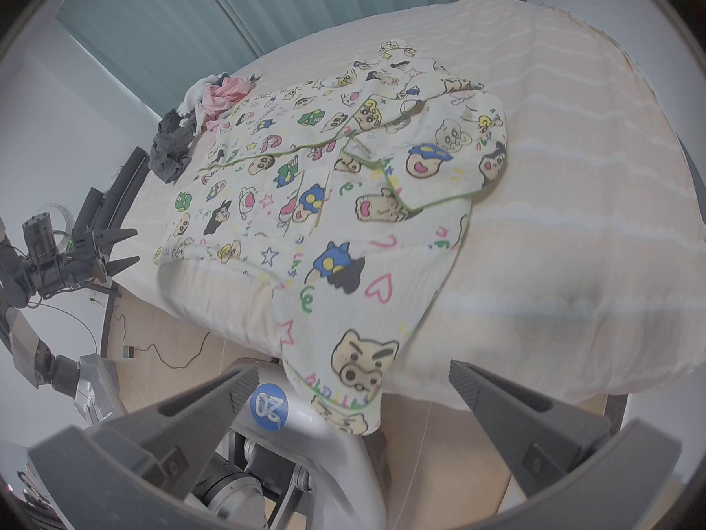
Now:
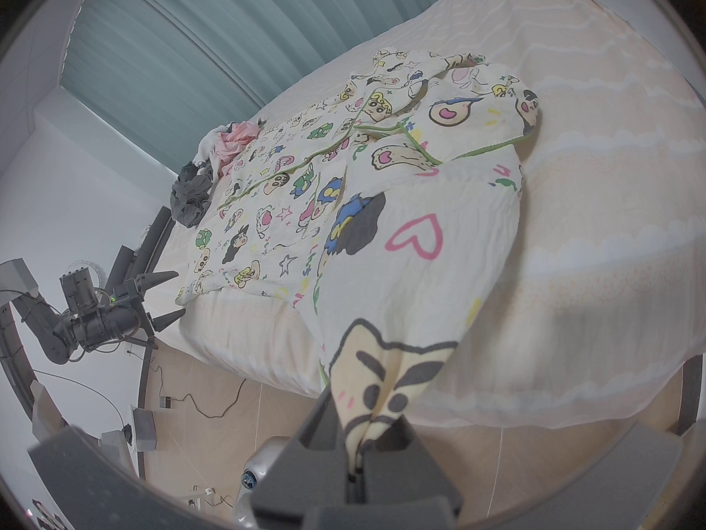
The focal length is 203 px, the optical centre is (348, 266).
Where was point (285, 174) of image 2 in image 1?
[271, 157]
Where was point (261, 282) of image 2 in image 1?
[243, 263]
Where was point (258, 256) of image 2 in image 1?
[239, 236]
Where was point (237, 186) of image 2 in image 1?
[222, 153]
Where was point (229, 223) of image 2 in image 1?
[211, 192]
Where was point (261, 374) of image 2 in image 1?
[236, 337]
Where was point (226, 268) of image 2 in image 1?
[208, 241]
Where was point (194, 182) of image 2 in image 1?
[176, 135]
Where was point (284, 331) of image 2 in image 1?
[260, 307]
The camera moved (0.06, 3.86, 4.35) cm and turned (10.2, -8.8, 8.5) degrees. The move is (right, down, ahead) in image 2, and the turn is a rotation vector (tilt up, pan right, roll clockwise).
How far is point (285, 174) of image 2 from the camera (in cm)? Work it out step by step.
Same point in image 1: (271, 157)
Lens distortion: too large to triangulate
Depth by eye ≈ 28.9 cm
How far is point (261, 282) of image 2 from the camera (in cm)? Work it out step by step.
Same point in image 1: (243, 263)
Lens distortion: too large to triangulate
Depth by eye ≈ 19.7 cm
